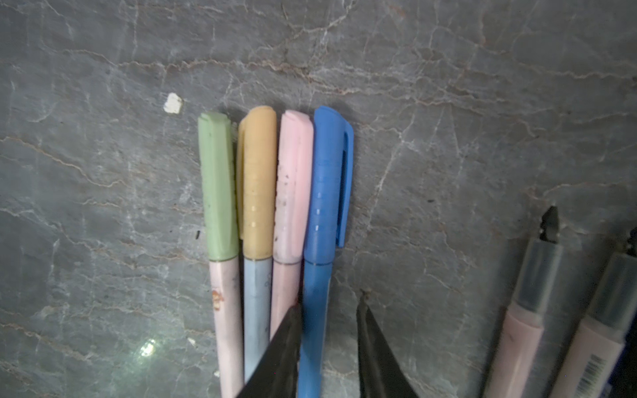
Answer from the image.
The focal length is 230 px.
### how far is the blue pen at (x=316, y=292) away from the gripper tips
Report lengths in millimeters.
11

